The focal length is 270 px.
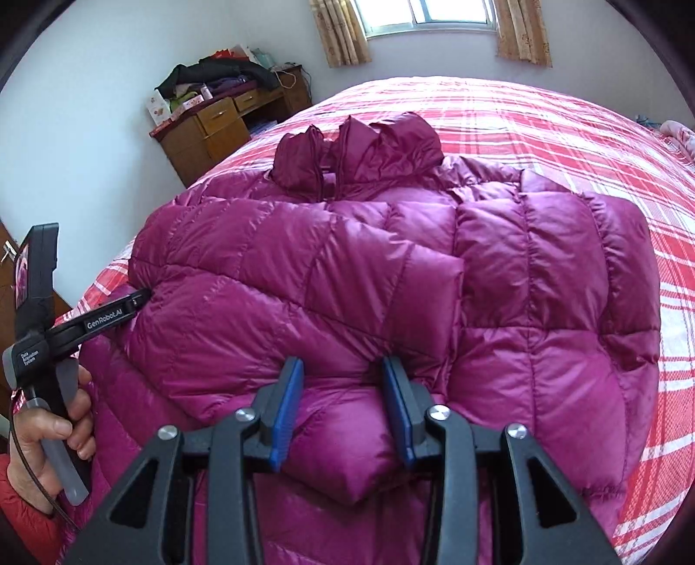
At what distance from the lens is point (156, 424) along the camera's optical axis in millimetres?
135

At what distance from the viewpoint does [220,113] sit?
3.935 feet

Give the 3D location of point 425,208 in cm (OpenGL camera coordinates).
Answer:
(5.4, 5.6, -16.2)

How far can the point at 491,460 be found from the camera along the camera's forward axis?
6.2 centimetres

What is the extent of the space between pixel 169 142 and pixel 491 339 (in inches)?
79.99

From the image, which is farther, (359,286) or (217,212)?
(217,212)

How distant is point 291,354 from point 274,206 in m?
0.101

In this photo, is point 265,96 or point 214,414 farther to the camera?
point 265,96

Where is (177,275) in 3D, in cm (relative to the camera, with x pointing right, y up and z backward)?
(-12.3, 1.4, -17.0)

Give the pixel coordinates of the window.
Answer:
(429, 13)

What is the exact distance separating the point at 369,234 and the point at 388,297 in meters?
0.038

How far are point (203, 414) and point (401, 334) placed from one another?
112 millimetres

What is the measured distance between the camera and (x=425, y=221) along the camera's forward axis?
0.500ft

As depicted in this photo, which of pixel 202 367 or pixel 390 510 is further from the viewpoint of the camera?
pixel 202 367

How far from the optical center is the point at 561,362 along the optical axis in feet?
0.290

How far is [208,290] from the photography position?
0.147 m

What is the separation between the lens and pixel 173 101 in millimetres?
1143

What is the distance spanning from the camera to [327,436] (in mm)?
94
